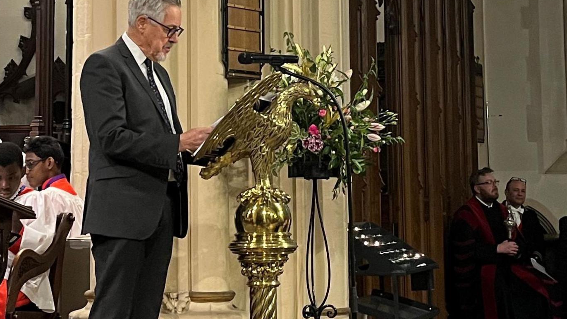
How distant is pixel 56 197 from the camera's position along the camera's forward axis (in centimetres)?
577

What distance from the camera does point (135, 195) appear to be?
3.47m

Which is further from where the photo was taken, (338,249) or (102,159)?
(338,249)

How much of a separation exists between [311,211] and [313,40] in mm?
1082

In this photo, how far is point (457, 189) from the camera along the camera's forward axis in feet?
32.4

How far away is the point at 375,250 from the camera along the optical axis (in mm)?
5292

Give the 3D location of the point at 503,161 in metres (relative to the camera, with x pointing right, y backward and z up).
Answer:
(2.77, -11.94, -0.03)

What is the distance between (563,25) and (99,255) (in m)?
9.75

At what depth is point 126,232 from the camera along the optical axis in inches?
134

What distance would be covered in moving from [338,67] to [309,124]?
976 mm

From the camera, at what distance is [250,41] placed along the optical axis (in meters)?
5.15

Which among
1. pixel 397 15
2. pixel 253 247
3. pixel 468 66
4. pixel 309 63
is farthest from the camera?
pixel 468 66

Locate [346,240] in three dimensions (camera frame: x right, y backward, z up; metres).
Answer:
(0.37, -5.49, -0.47)

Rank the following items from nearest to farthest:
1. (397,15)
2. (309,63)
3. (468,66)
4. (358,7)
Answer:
(309,63) < (358,7) < (397,15) < (468,66)

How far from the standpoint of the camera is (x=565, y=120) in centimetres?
1188

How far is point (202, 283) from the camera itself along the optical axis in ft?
16.0

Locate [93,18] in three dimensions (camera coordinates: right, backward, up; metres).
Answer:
(-1.00, -4.97, 0.74)

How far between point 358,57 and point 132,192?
11.7 feet

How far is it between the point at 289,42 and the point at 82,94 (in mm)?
1721

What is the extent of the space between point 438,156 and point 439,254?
982mm

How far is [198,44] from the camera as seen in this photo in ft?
16.4

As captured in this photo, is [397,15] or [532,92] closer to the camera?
[397,15]

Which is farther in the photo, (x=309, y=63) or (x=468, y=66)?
(x=468, y=66)
